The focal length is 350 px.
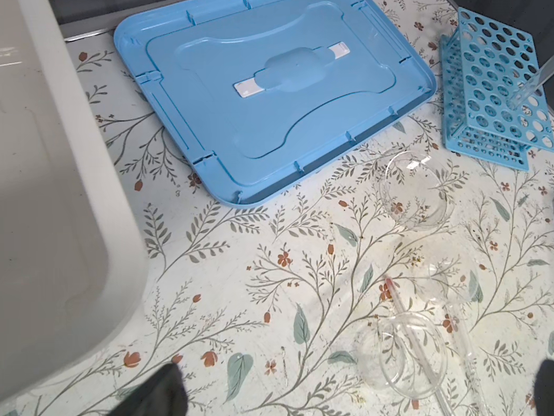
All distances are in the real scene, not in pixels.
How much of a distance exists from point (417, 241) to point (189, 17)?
360 mm

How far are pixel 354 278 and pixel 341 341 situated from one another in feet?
0.183

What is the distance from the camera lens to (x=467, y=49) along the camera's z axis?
16.45 inches

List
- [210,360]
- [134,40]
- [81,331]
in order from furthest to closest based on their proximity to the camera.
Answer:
[134,40] > [210,360] > [81,331]

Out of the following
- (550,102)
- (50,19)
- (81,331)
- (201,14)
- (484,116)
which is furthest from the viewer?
(550,102)

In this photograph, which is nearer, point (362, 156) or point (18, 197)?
point (18, 197)

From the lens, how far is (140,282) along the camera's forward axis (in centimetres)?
16.5

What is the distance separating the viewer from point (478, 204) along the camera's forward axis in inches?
15.74

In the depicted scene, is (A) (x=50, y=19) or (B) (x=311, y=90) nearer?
(A) (x=50, y=19)

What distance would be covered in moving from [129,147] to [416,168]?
30.8 centimetres

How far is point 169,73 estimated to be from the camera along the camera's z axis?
0.406 m

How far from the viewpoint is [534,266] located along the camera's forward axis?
14.84 inches

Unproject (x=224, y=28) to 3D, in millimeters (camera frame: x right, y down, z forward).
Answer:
(-60, -204, 441)

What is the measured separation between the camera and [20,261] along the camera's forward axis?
32.6cm

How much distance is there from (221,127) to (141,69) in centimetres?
10.2

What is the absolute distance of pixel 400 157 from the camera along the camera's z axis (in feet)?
1.350

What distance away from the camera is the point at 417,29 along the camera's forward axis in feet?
1.646

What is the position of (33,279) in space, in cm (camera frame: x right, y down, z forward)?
(-17.7, 4.8, 32.3)

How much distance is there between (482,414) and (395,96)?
1.133 feet

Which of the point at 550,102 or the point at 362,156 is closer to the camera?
the point at 362,156

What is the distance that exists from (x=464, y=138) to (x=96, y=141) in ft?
1.343

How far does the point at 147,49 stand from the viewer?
414 mm

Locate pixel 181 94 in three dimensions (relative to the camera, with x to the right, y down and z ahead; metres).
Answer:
(-0.095, -0.113, 0.398)
